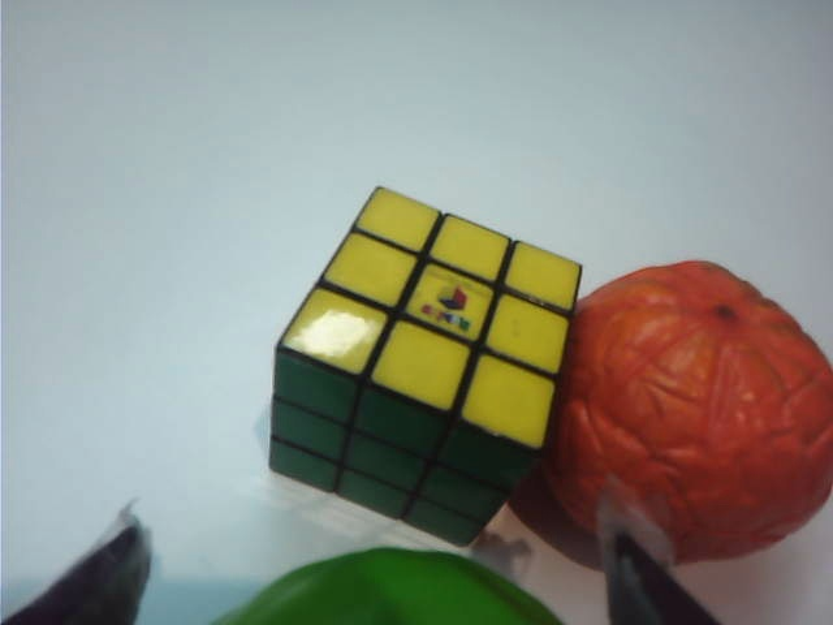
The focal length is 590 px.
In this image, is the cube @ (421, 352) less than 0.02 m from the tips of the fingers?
No
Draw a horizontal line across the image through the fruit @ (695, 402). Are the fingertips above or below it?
Below
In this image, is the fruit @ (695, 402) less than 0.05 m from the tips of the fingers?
No
